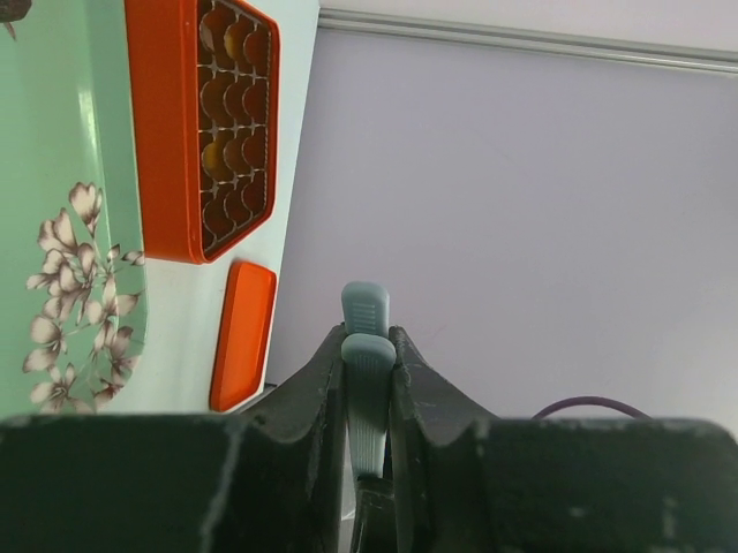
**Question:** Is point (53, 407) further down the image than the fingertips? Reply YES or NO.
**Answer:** YES

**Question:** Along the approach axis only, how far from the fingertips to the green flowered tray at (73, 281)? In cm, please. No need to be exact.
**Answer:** approximately 9 centimetres

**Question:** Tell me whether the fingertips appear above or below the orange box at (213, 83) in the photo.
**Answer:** below

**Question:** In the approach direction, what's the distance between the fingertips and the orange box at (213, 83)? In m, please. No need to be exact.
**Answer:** approximately 0.24 metres

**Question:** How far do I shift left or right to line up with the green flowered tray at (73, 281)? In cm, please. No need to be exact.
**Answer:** 17 centimetres to the left

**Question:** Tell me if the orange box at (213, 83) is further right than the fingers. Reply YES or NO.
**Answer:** NO

